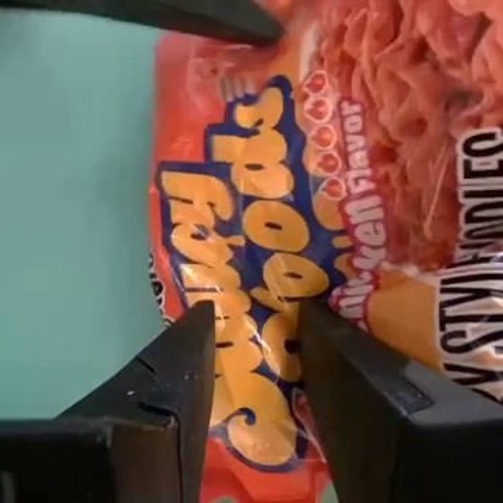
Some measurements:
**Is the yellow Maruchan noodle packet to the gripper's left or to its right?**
right

